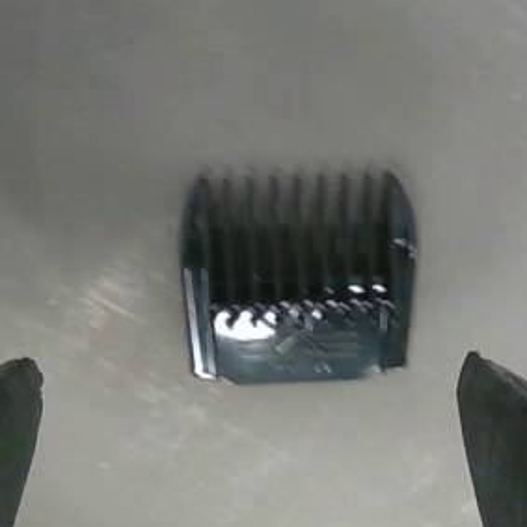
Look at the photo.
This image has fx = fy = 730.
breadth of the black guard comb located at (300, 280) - 4.9 cm.
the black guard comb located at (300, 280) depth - 15.4 cm.
